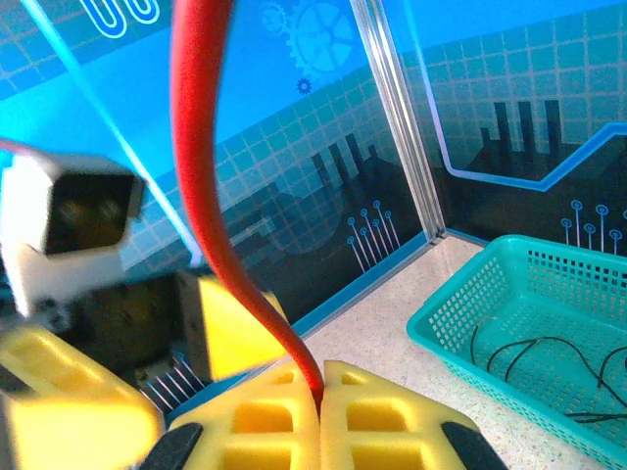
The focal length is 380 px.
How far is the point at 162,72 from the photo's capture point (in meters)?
0.601

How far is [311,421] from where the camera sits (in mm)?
64

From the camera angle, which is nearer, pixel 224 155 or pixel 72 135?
pixel 72 135

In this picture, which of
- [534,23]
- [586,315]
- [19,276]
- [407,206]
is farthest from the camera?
[407,206]

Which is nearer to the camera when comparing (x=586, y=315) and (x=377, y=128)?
(x=586, y=315)

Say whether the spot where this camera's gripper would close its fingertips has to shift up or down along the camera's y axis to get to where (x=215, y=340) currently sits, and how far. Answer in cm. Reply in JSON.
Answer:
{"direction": "down", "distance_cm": 2.0}

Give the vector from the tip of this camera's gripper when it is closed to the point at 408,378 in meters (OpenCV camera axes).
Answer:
(0.146, 0.186, 0.512)

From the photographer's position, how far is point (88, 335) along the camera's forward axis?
17.7cm

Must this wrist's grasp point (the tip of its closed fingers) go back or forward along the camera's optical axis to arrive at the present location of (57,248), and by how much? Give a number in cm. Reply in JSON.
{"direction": "forward", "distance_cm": 6.8}

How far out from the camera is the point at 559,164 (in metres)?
0.584

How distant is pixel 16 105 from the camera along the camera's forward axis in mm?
533

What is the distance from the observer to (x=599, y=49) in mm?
460

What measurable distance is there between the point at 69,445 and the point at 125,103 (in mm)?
599

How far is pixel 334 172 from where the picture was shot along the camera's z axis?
78.9 centimetres

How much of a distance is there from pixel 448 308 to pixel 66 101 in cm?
64.8

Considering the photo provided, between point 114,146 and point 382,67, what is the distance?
1.677 ft

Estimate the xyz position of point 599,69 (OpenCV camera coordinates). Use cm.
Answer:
(35.3, -21.1, 47.1)

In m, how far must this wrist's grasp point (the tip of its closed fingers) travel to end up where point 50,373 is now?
0.089

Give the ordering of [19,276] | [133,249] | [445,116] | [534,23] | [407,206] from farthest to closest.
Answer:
1. [407,206]
2. [445,116]
3. [133,249]
4. [534,23]
5. [19,276]

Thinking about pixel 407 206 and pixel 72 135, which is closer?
pixel 72 135

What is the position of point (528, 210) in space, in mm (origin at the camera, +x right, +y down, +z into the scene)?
(383, -52, 683)

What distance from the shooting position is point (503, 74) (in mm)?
582

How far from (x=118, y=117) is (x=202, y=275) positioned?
49.7 cm

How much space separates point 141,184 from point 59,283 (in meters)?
0.059

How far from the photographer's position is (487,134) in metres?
0.670

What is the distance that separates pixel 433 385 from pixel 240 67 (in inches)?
23.79

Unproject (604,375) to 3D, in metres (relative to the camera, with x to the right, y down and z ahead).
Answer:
(0.372, 0.175, 0.487)
